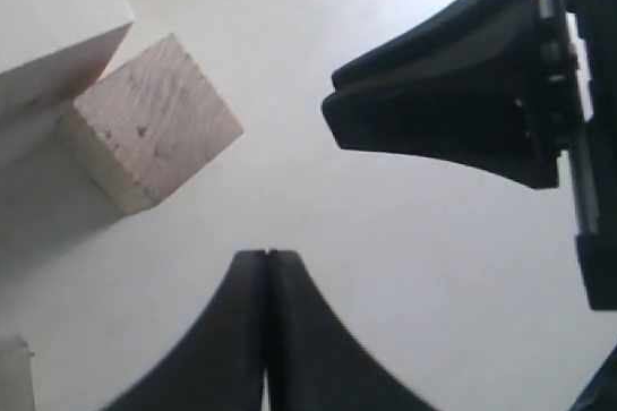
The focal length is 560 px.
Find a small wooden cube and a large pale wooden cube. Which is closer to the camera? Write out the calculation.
Small wooden cube: pixel (148, 126), depth ≈ 20.8 cm
Large pale wooden cube: pixel (20, 15), depth ≈ 16.6 cm
Compare the depths: 16.6 < 20.8
Answer: large pale wooden cube
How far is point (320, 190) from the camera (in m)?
0.30
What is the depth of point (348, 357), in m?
0.08
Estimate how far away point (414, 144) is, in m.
0.17
